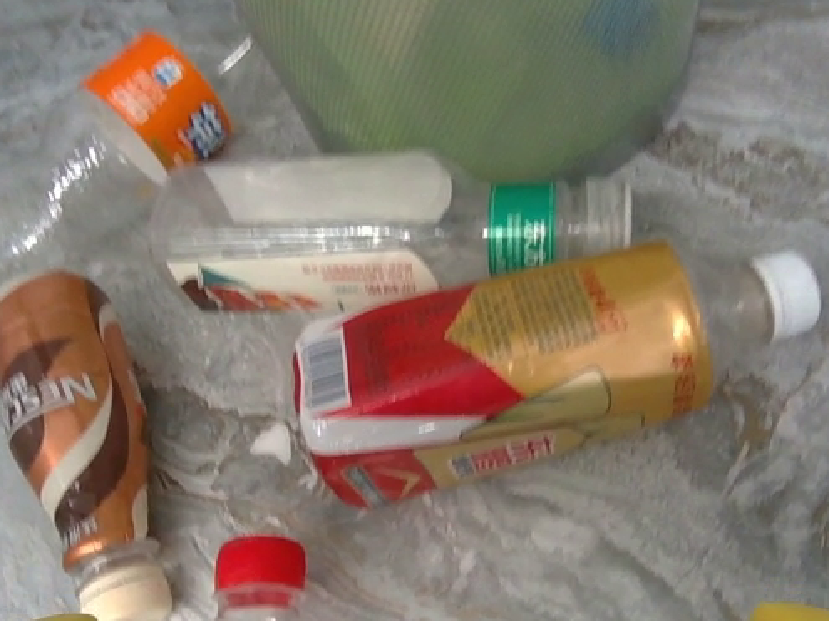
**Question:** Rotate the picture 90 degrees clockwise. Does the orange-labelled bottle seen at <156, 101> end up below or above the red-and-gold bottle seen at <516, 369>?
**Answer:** above

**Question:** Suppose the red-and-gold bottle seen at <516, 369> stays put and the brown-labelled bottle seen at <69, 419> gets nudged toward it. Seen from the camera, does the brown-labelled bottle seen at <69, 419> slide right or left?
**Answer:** right

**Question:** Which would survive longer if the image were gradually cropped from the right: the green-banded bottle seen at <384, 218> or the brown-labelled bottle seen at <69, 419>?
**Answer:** the brown-labelled bottle

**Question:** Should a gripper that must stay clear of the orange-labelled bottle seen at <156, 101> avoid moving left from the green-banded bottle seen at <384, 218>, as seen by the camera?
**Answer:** yes

